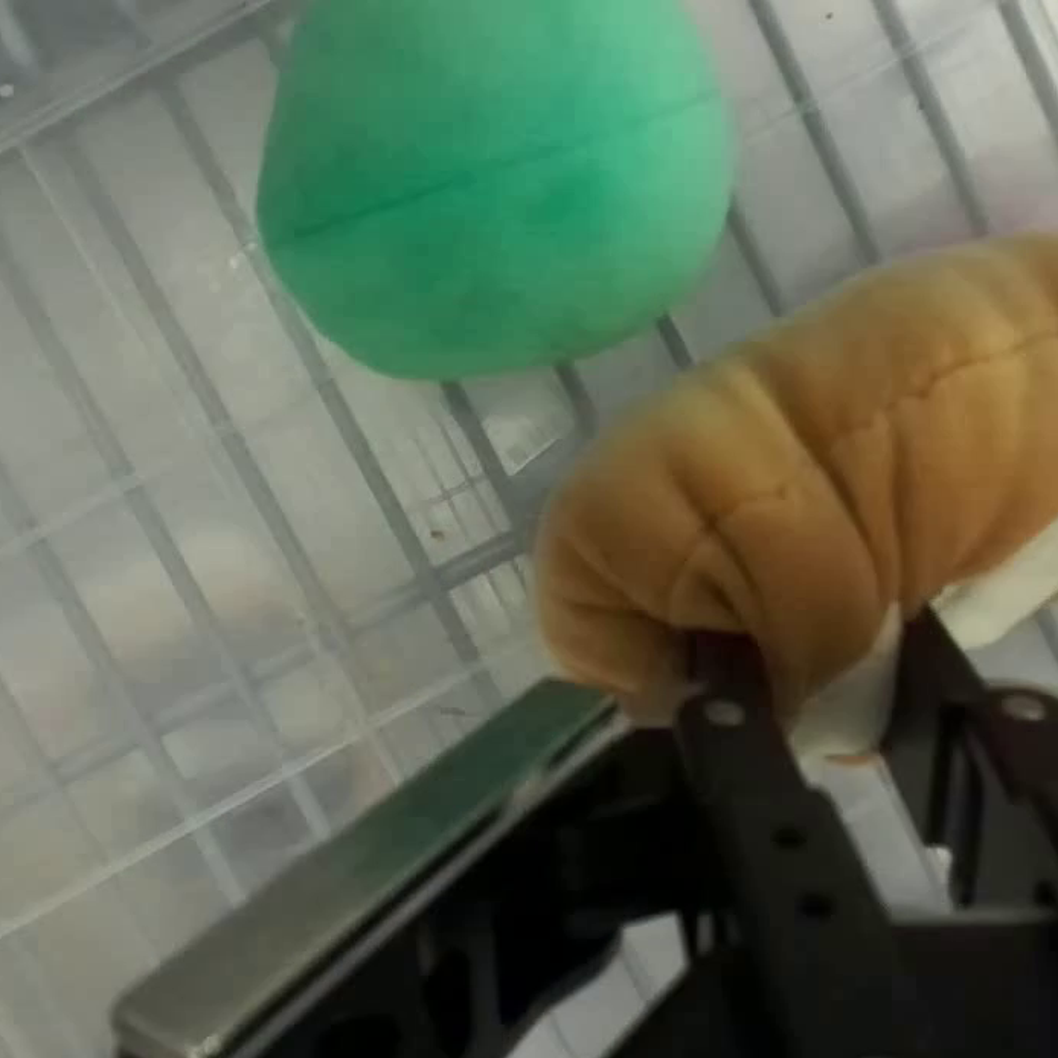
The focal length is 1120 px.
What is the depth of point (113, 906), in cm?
20.8
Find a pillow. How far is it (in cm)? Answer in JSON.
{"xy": [944, 403], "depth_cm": 14.0}
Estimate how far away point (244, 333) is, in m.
0.198
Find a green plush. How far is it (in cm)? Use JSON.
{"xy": [494, 189], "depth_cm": 14.4}
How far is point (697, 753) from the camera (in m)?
0.116
